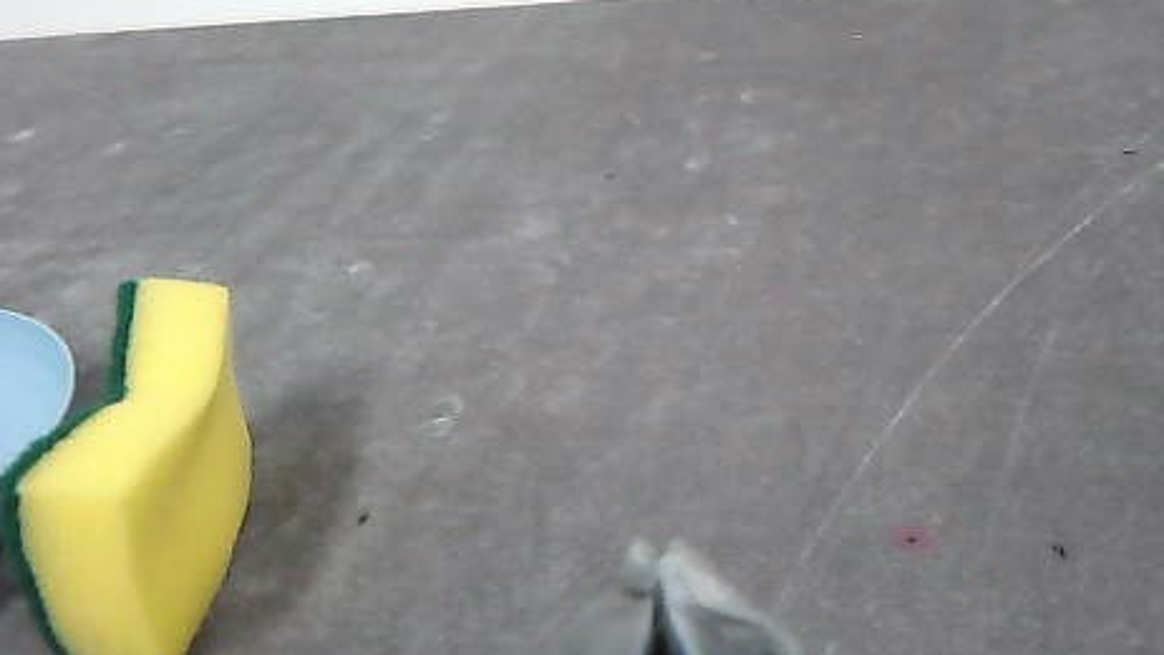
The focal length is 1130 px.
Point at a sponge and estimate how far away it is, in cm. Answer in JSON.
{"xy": [122, 505], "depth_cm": 26.0}
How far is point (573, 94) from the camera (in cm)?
62.9
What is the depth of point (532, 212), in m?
0.506
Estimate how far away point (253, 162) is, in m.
0.594
